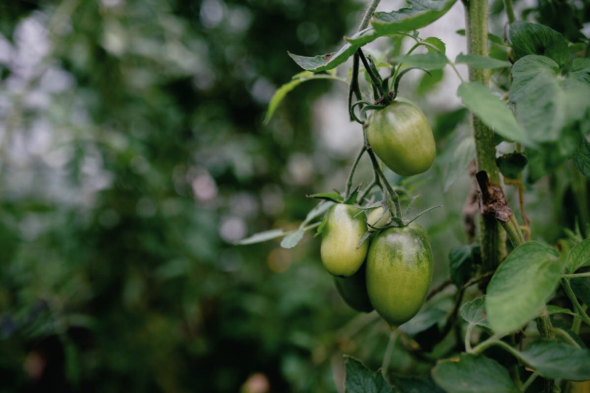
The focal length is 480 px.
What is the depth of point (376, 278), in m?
0.306
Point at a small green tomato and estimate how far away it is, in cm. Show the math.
Pixel: (343, 239)
Opposite edges: (341, 275), (345, 204)
Size in pixels = sqrt((345 - 341)^2 + (275 - 204)^2) = 71 px
True size: about 4.7 cm
Depth = focal length * true size / size in pixels = 480 * 4.7 / 71 = 31.8 cm
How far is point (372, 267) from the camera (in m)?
0.309
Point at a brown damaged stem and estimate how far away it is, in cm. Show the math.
Pixel: (498, 208)
Opposite edges: (477, 173), (520, 244)
Size in pixels = sqrt((520 - 477)^2 + (244 - 173)^2) = 83 px
True size: about 5.3 cm
Depth = focal length * true size / size in pixels = 480 * 5.3 / 83 = 30.7 cm
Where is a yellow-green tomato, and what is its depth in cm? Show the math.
Pixel: (398, 272)
Opposite edges: (392, 327), (406, 226)
Size in pixels = sqrt((406 - 392)^2 + (327 - 226)^2) = 102 px
True size: about 6.5 cm
Depth = focal length * true size / size in pixels = 480 * 6.5 / 102 = 30.6 cm
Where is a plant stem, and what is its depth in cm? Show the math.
Pixel: (384, 181)
Opposite edges: (365, 138), (400, 217)
Size in pixels = sqrt((400 - 365)^2 + (217 - 138)^2) = 86 px
True size: about 5.8 cm
Depth = focal length * true size / size in pixels = 480 * 5.8 / 86 = 32.4 cm
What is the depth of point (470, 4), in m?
0.310
